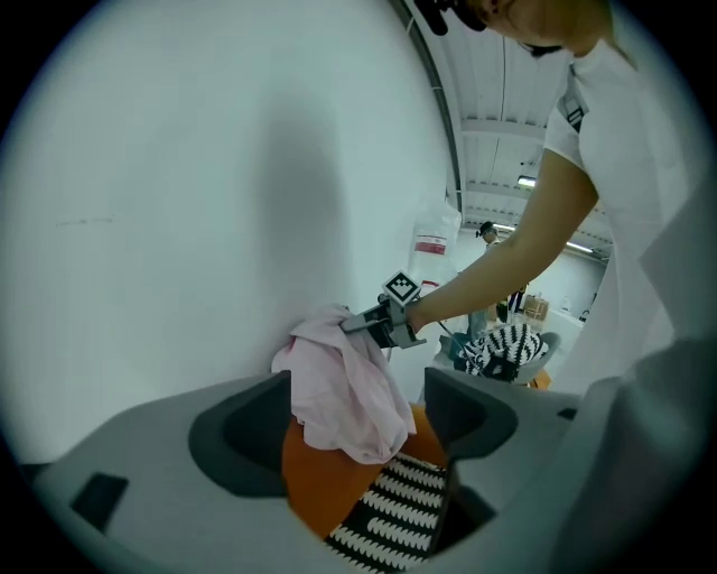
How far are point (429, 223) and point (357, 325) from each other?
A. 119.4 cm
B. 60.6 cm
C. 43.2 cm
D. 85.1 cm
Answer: D.
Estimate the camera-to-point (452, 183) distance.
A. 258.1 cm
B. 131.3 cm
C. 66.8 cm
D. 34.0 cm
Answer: A.
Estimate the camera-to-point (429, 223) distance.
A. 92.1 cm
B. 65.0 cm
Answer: A.
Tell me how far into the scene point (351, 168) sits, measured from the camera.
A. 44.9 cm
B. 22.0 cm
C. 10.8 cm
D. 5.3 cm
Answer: A.
